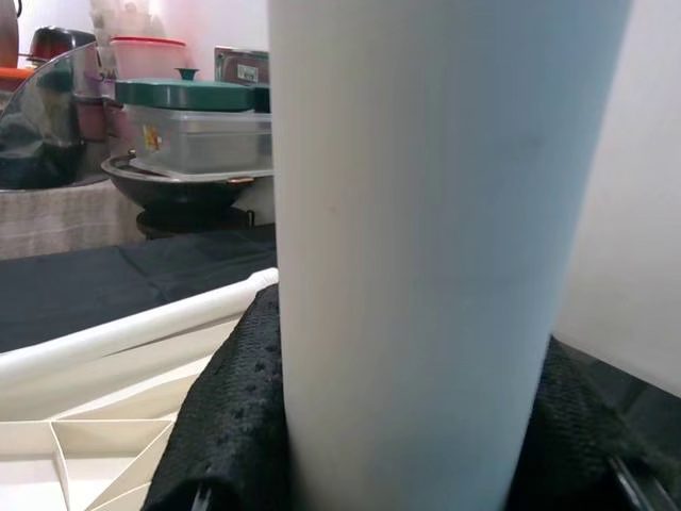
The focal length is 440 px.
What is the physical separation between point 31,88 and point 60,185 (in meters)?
0.210

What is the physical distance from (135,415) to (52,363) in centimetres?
8.7

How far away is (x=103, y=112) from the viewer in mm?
1029

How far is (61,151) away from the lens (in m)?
0.981

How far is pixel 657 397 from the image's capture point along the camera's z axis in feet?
1.738

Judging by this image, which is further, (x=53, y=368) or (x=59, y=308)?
(x=59, y=308)

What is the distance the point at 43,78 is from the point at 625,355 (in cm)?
121.9

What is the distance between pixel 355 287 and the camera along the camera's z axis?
6.0 centimetres

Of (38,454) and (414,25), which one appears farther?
(38,454)

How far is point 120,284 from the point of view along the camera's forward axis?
2.066 ft

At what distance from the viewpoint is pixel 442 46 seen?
0.047 meters

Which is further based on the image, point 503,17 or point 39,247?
point 39,247

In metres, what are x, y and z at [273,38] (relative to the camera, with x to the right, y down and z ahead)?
(-0.010, -0.030, 0.058)

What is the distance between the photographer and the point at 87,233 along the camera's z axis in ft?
3.305

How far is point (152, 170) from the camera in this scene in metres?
0.910

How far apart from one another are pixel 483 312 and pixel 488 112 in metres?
0.027

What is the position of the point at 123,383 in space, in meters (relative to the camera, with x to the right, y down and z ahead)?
(-0.208, 0.117, 0.407)

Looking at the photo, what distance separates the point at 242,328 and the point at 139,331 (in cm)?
40.5

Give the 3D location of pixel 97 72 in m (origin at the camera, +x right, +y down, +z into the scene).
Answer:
(-0.605, -0.457, 1.048)

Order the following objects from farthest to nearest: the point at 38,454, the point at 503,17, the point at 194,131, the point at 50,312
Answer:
the point at 194,131 > the point at 50,312 > the point at 38,454 > the point at 503,17

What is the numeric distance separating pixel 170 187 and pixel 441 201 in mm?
922

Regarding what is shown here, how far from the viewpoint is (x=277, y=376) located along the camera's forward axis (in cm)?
6.3

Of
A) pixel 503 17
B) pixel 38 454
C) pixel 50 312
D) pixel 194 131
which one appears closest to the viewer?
pixel 503 17
